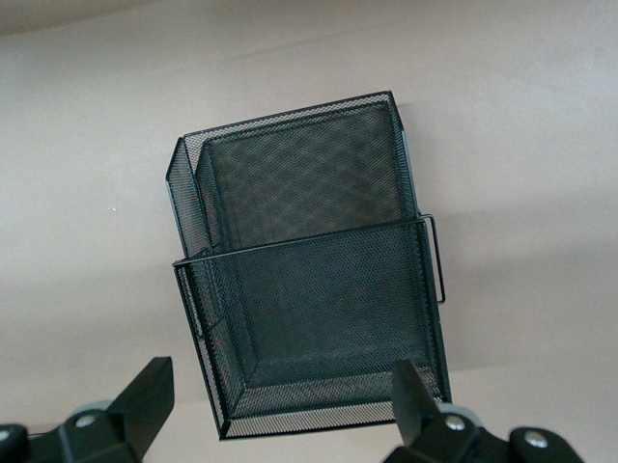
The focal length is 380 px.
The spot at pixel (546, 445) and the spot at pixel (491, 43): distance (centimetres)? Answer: Approximately 47.9 cm.
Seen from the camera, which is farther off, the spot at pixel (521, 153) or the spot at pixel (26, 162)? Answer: The spot at pixel (26, 162).
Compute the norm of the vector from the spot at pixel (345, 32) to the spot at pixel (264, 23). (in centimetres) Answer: Approximately 10.3 cm.
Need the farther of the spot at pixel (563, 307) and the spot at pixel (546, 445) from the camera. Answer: The spot at pixel (563, 307).
